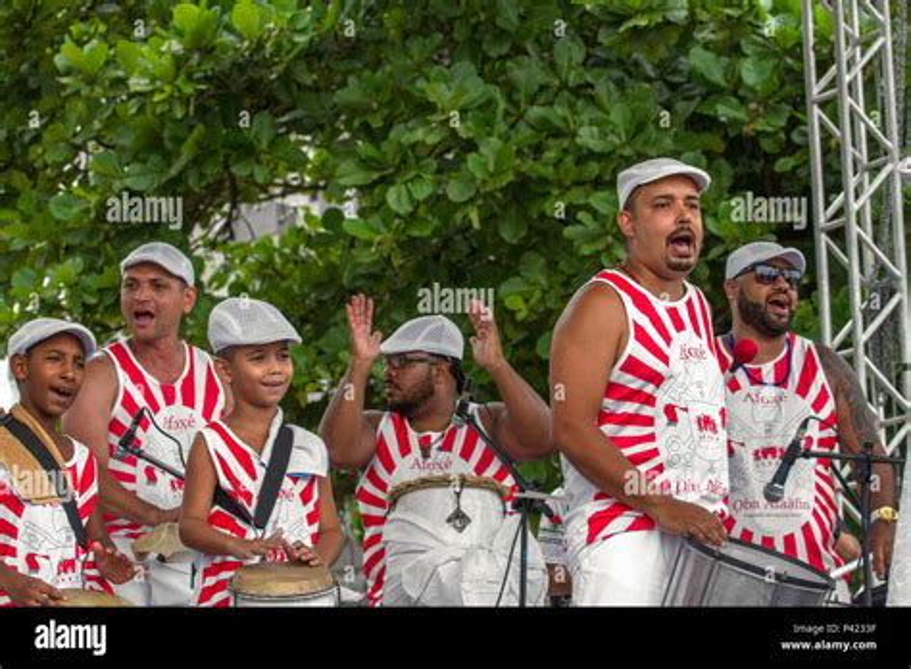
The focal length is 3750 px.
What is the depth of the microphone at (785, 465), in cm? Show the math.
Edges: (812, 417), (766, 500)
Physical span across the view ≈ 26.2 cm
Span in pixels = √((812 − 766)² + (500 − 417)²) = 95 px
Depth = focal length × physical span ÷ span in pixels = 3750 × 26.2 ÷ 95 = 1034.2 cm
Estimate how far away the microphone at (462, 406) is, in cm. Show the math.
Edges: (464, 391), (457, 426)
Physical span across the view ≈ 10.4 cm
Span in pixels = √((464 − 457)² + (426 − 391)²) = 36 px
Depth = focal length × physical span ÷ span in pixels = 3750 × 10.4 ÷ 36 = 1083.3 cm
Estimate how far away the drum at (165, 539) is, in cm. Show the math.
Edges: (132, 550), (190, 550)
Physical span across the view ≈ 16.7 cm
Span in pixels = 190 − 132 = 58 px
Depth = focal length × physical span ÷ span in pixels = 3750 × 16.7 ÷ 58 = 1079.7 cm
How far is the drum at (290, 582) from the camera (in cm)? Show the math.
Edges: (229, 584), (337, 584)
Physical span across the view ≈ 26.8 cm
Span in pixels = 337 − 229 = 108 px
Depth = focal length × physical span ÷ span in pixels = 3750 × 26.8 ÷ 108 = 930.6 cm
